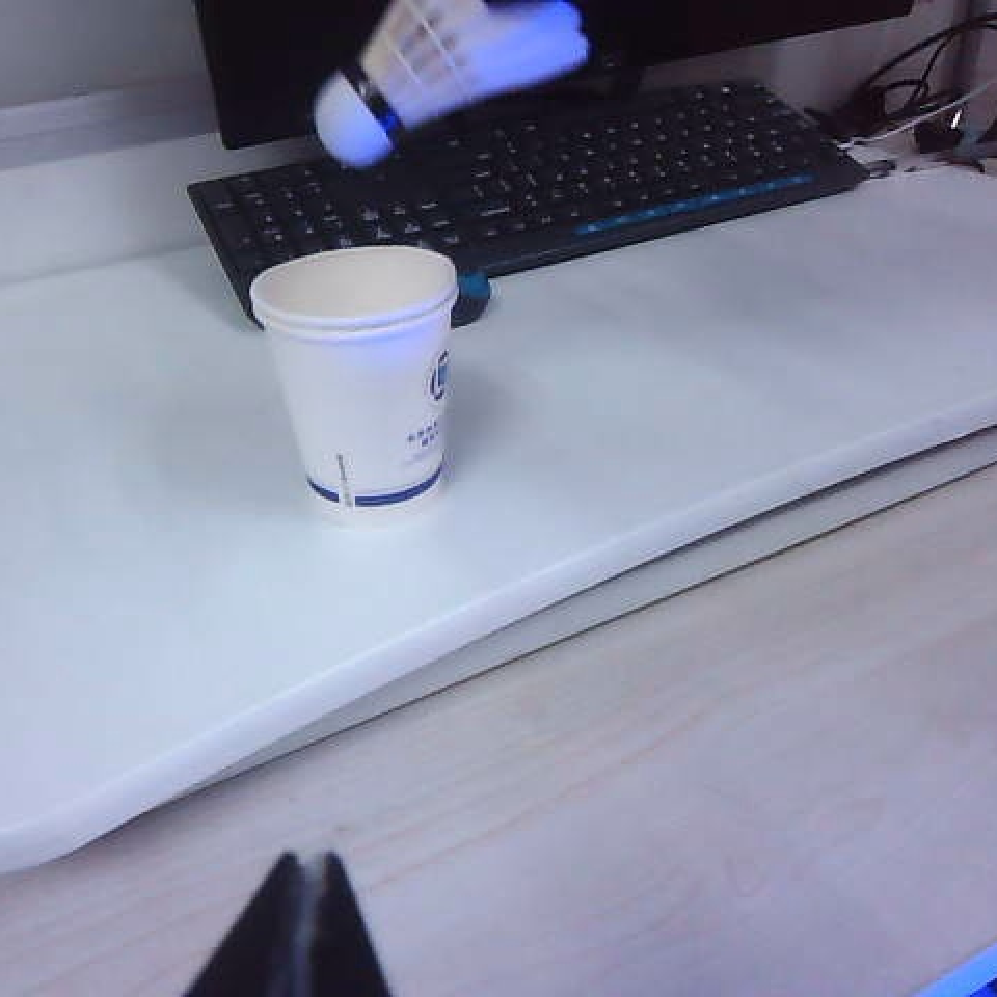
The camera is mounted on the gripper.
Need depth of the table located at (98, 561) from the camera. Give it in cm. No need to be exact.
Roughly 36 cm.

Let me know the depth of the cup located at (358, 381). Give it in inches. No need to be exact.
It's roughly 13 in from the lens.

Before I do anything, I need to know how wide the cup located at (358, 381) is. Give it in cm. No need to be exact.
6 cm

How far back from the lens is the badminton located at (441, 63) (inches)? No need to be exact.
Close to 12 in.

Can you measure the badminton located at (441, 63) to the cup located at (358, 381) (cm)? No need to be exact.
11 cm

